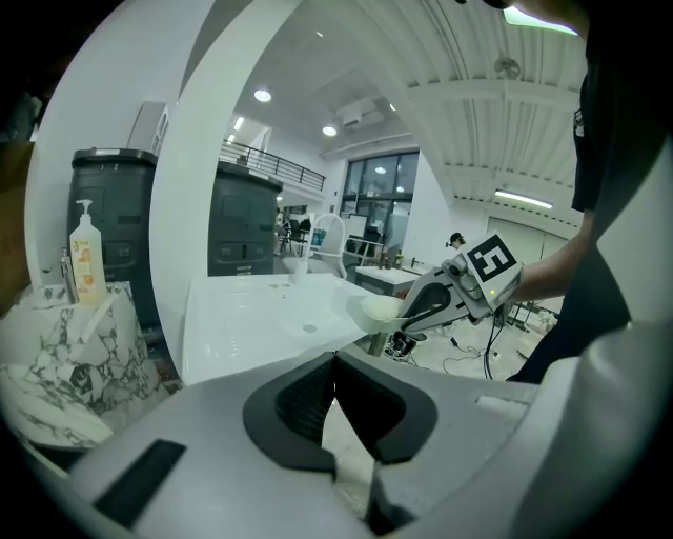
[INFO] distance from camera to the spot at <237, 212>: 79 cm
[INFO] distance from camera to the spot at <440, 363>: 137 cm
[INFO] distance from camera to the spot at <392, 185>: 548 cm
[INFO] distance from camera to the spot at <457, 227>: 392 cm
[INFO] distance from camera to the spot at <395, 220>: 550 cm
